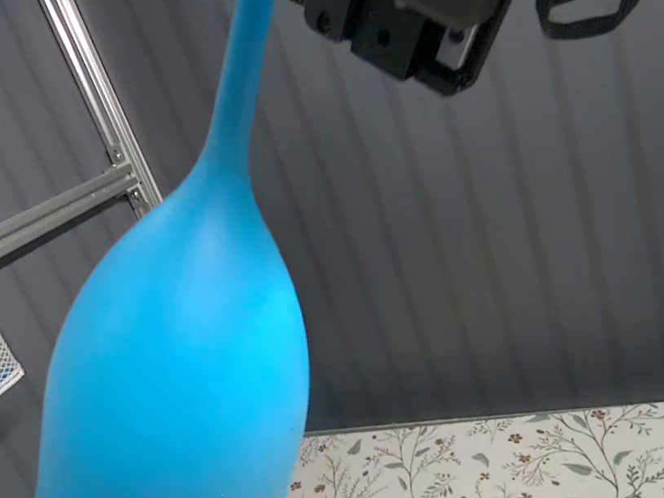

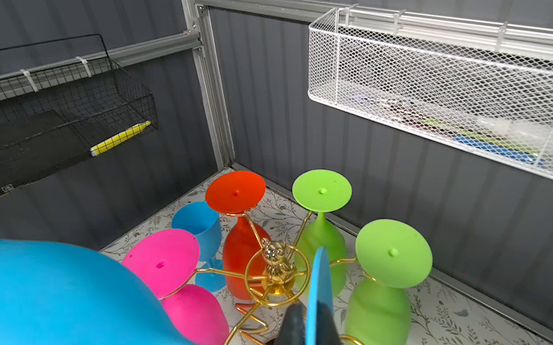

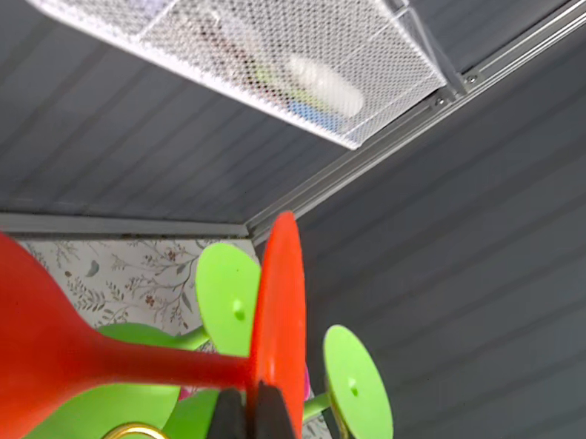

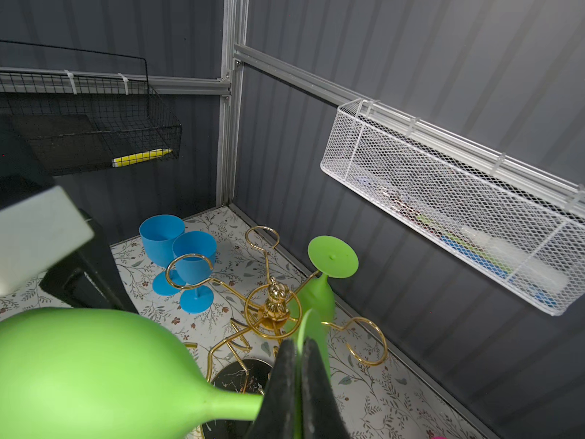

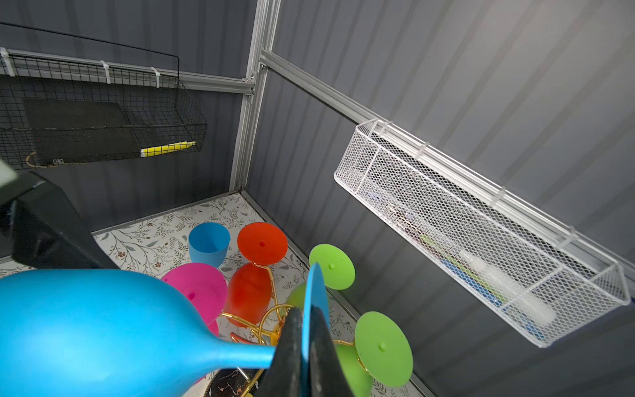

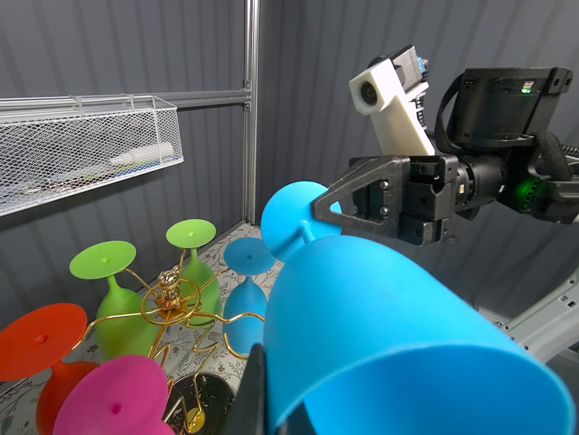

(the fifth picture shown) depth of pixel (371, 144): 0.385 m
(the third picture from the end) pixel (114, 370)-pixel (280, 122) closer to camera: Pixel (114, 370)
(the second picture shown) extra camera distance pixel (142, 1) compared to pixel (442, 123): 0.288 m
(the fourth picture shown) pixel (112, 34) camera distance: 0.497 m
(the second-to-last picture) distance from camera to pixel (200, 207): 0.760 m
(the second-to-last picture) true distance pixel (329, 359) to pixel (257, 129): 0.786 m
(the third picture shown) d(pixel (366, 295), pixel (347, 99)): 0.545 m
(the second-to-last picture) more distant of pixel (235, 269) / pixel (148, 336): Pixel (235, 269)
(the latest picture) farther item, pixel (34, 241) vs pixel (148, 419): Pixel (34, 241)
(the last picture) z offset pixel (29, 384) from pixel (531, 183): 0.178 m
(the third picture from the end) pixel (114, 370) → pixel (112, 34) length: 0.637 m
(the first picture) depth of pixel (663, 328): 0.712 m
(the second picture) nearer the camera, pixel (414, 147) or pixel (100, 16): Pixel (414, 147)
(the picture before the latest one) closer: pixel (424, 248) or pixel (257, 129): Pixel (424, 248)
